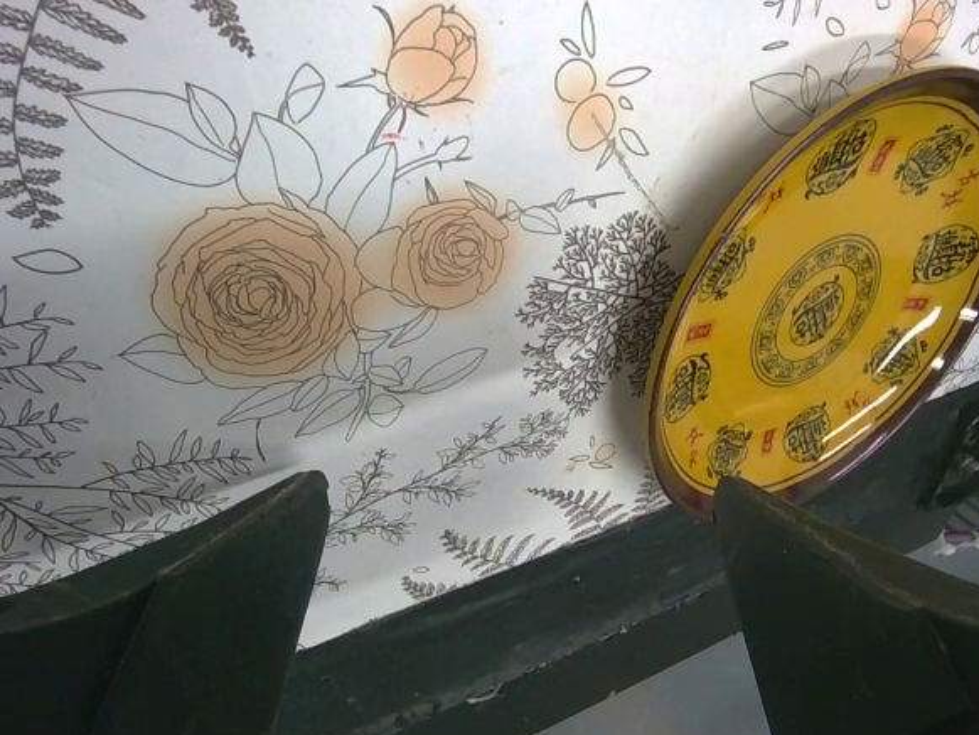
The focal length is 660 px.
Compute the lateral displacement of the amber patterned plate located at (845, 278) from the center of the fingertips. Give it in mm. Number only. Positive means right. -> +104
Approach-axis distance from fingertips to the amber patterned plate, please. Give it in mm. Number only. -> 88
